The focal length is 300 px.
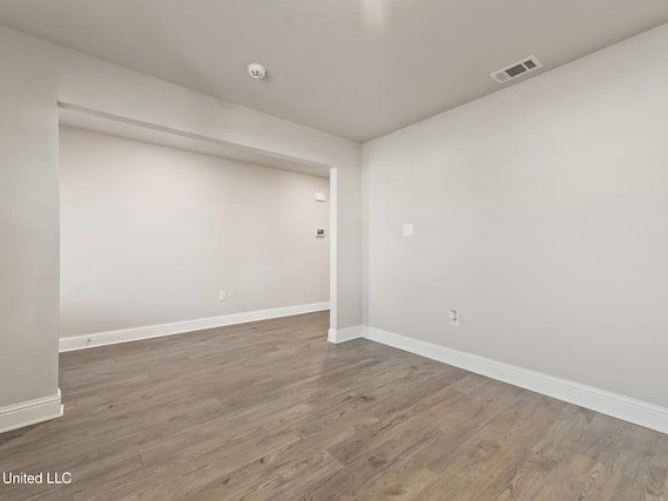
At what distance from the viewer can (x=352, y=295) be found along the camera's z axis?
3.99 meters

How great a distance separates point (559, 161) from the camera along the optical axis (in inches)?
92.0

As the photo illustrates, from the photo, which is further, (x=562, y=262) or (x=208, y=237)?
(x=208, y=237)

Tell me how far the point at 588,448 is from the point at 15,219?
3.84 meters

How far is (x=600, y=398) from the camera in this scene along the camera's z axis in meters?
2.12

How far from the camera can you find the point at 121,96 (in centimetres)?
243

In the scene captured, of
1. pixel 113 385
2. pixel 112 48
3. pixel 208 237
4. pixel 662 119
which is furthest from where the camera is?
pixel 208 237

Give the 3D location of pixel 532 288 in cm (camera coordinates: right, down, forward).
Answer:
(166, 31, 249)

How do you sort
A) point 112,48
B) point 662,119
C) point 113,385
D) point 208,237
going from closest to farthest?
point 662,119 < point 112,48 < point 113,385 < point 208,237

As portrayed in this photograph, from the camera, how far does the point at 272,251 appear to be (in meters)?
5.30

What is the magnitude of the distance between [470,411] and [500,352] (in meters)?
0.77

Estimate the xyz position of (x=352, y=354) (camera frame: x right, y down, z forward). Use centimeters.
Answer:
(21, 115, 336)

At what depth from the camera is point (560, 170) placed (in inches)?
91.7

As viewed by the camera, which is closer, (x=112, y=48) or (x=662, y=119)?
(x=662, y=119)

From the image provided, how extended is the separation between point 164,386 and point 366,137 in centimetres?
345

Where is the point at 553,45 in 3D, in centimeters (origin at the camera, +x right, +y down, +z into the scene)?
(154, -144, 209)

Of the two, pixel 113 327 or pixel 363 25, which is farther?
pixel 113 327

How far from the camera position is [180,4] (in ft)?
5.97

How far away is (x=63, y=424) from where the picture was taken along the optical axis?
2.08 m

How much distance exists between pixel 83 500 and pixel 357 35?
9.74 feet

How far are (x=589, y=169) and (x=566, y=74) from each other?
78 cm

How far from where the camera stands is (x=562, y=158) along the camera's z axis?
2.32 m

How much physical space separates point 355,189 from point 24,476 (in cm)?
364
